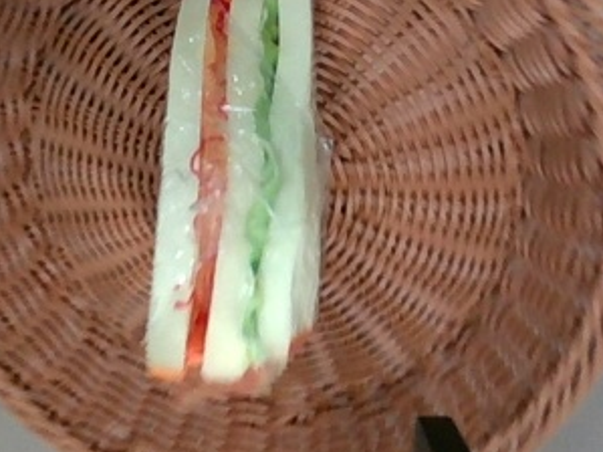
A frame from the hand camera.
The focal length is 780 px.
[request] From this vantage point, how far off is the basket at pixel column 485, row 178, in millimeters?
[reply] 316 millimeters
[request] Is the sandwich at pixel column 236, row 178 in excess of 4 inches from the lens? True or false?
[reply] True
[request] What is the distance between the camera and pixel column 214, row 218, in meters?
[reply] 0.242 meters
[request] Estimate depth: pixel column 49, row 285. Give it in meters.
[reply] 0.363 meters
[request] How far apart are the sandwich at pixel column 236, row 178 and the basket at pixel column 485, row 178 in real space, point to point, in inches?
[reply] 4.6 inches
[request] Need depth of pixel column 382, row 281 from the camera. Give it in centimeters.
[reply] 33.9 centimeters
